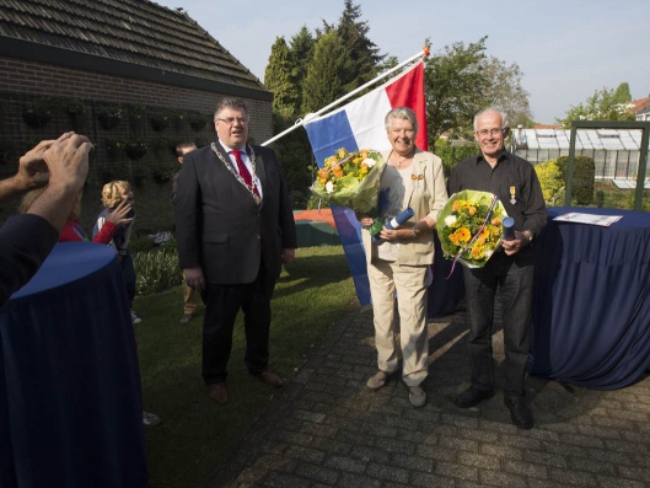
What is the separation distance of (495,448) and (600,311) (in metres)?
1.43

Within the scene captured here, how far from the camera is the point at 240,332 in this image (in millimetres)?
5280

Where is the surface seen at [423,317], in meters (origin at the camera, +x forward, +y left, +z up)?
(3.73, -0.78, -0.57)

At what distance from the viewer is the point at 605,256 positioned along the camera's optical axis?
3.63 meters

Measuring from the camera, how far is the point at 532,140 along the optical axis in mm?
24910

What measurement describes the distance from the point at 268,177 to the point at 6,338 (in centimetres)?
227

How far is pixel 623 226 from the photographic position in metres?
3.56

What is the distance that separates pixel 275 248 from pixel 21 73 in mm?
5395

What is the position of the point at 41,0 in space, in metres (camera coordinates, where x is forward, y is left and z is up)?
(7.71, 4.67, 4.02)

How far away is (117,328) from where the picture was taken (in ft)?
7.86

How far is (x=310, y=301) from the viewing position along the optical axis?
20.3 feet

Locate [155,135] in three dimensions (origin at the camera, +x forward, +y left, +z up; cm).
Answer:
(917, 328, 211)

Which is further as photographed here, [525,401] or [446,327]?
[446,327]

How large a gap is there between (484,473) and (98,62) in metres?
8.13

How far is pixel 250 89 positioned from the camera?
39.9ft

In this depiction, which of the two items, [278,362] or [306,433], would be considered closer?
[306,433]

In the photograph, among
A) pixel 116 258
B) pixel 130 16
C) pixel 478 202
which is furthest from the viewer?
pixel 130 16

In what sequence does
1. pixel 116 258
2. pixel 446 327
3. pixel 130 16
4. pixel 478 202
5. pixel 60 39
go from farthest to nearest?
pixel 130 16 > pixel 60 39 > pixel 446 327 > pixel 478 202 > pixel 116 258

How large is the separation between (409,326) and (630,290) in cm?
175

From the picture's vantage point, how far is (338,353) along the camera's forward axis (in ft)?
15.3

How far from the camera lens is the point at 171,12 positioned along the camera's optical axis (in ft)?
39.5

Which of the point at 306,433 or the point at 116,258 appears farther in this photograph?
the point at 306,433

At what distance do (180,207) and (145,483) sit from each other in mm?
1822
